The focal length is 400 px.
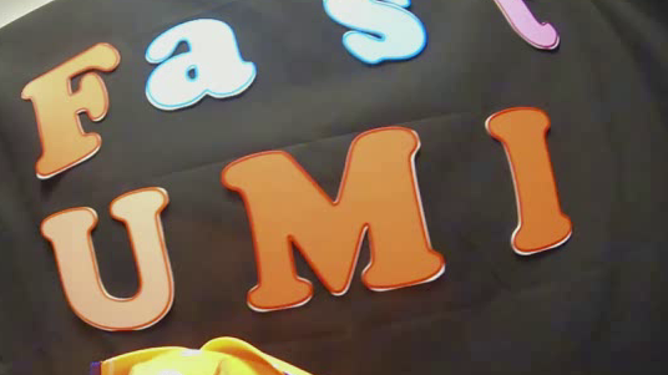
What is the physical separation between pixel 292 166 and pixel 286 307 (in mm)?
299

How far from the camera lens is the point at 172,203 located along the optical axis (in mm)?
739

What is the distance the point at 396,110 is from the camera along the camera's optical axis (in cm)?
79.1

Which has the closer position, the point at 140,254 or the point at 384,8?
the point at 140,254

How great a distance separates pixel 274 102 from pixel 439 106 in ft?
1.11

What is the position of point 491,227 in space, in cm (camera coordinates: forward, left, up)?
(75.9, -32.8, -7.4)

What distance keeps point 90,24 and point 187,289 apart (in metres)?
0.80

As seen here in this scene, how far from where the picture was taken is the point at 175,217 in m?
0.73

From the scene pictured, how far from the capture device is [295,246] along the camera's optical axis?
2.401ft

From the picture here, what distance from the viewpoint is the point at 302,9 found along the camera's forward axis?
83.3 centimetres

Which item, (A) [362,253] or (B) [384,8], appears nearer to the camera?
(A) [362,253]

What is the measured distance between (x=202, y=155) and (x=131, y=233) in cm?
23.5

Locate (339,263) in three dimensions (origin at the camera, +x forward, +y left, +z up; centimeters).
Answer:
(72.8, -1.4, -15.5)

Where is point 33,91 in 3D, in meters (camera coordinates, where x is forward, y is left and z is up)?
(0.775, 0.712, 0.313)

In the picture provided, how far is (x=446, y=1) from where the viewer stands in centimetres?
84.8

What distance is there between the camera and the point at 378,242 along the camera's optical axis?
739mm

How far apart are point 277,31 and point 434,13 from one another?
0.38 meters

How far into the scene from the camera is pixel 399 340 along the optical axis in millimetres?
712

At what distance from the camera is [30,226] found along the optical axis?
0.72 m

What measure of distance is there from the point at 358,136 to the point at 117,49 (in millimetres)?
598
